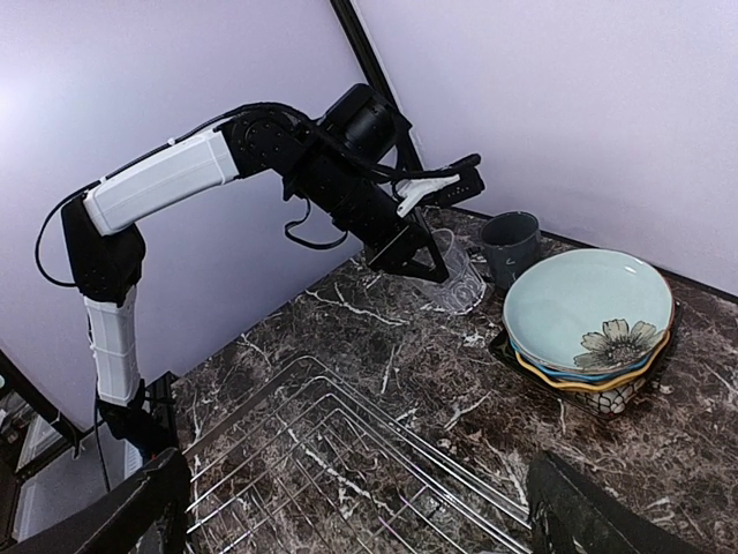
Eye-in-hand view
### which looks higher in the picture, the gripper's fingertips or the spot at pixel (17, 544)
The gripper's fingertips

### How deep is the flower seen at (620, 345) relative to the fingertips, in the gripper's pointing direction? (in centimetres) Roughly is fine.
21 centimetres

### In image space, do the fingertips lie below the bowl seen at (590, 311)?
Yes

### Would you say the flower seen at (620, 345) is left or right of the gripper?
Right

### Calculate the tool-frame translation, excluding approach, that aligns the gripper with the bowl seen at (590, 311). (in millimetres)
261 millimetres to the right; 116 millimetres down

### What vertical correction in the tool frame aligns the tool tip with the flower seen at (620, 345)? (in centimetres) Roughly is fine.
12 centimetres down

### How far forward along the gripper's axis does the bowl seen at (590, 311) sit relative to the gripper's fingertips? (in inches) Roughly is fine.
11 inches

